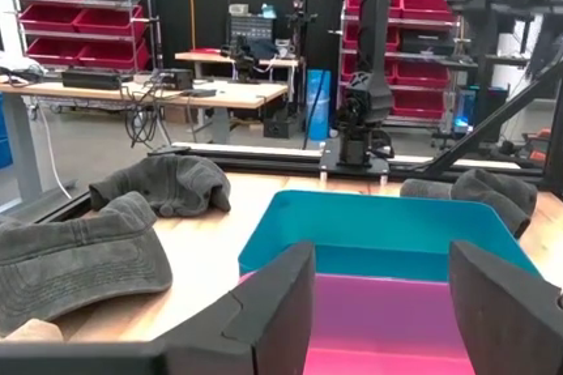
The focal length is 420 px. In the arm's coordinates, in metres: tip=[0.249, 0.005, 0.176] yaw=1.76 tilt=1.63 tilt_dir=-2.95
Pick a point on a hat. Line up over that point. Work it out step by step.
Hat: at (56, 267)
Where the gripper would land: below the picture
Gap right in the picture ≈ -0.259 m
Gap up in the picture ≈ 0.238 m
Picture right, in the arm's axes = (cos(yaw), sin(yaw)) = (cos(1.76), sin(1.76)) = (-0.188, 0.982)
Picture up, in the arm's axes = (-sin(yaw), cos(yaw)) = (-0.982, -0.188)
Move = gap right * picture right + gap up * picture up = -0.259 * (-0.188, 0.982) + 0.238 * (-0.982, -0.188) = (-0.185, -0.299) m
Target = tip + move = (0.249, 0.005) + (-0.185, -0.299) = (0.064, -0.294) m
Distance to move = sqrt((-0.185)^2 + (-0.299)^2) = 0.352 m
Lined up before the move (within 0.02 m)? 0.352 >= 0.02, so no
